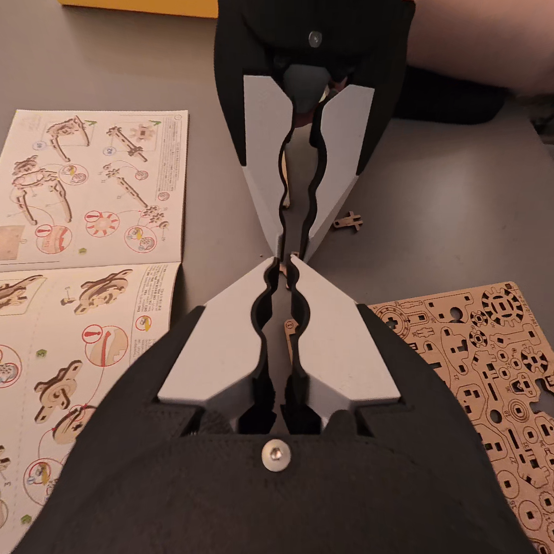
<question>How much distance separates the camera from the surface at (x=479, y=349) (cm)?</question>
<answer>16.5 cm</answer>
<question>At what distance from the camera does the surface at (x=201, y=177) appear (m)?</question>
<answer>0.210 m</answer>
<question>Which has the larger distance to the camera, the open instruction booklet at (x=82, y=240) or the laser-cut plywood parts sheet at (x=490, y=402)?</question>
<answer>the open instruction booklet</answer>
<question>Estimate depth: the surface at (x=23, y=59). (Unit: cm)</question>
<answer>25.1 cm</answer>
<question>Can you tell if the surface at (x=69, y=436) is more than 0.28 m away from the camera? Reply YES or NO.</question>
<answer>NO</answer>
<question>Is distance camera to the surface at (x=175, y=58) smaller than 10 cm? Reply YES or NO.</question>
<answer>NO</answer>
